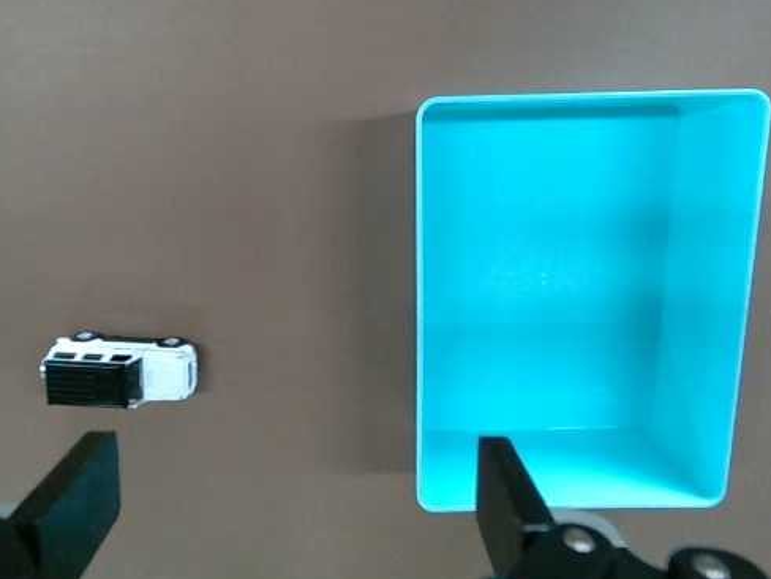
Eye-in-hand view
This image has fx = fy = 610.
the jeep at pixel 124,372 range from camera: 51.2 centimetres
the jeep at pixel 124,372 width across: 6.1 centimetres
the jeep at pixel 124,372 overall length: 13.0 centimetres
